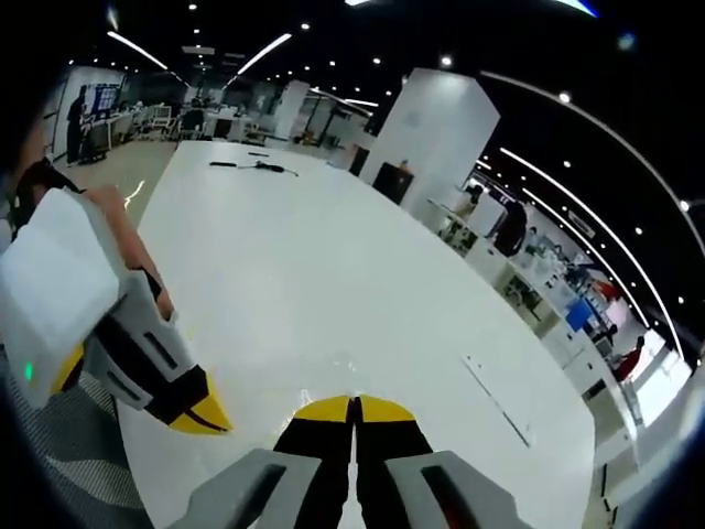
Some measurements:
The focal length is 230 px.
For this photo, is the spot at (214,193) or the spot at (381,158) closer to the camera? spot at (214,193)
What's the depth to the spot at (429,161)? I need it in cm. 209.8
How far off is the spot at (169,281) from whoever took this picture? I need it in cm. 27.8
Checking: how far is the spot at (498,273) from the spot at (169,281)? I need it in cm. 234.1
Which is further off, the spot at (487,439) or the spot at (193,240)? spot at (193,240)
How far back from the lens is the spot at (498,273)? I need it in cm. 191.7
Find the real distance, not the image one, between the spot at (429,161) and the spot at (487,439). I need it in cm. 242.6
